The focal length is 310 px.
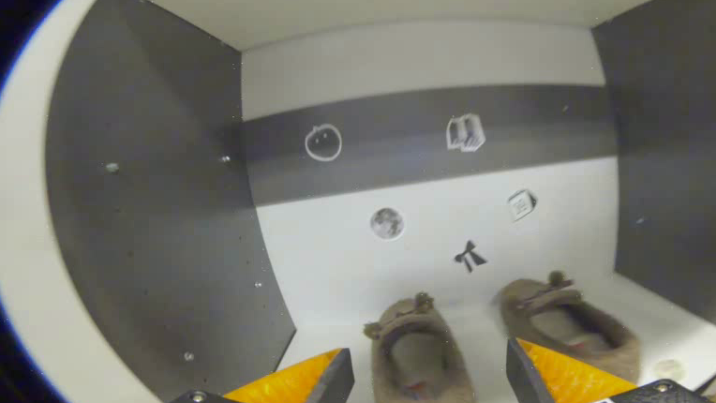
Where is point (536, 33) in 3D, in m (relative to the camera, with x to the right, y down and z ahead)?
(0.229, -0.268, 0.294)

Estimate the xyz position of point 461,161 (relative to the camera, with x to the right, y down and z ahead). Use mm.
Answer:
(122, -55, 338)

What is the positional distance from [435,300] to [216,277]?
27.8cm

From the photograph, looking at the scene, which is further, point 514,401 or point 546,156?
point 546,156

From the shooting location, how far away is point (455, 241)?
1.173 feet

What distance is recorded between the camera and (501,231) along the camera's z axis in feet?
1.15

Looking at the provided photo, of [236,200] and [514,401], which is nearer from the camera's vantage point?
[514,401]

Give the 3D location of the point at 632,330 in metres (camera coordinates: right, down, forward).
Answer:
(0.308, 0.178, 0.205)

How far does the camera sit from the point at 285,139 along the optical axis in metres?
0.35

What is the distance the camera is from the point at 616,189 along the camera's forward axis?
1.061 ft

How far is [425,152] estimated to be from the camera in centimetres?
34.0

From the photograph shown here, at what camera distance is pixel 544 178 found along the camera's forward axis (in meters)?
0.33

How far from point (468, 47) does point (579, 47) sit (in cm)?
18.3

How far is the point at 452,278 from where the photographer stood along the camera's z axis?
1.207ft

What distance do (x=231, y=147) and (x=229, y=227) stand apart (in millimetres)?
103

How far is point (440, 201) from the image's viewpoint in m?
0.35

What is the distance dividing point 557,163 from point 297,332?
0.45 metres

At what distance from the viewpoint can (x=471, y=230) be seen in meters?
0.35

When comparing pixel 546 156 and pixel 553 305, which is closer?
pixel 553 305

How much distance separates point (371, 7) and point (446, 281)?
40.1 centimetres

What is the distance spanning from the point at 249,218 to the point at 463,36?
37.1cm
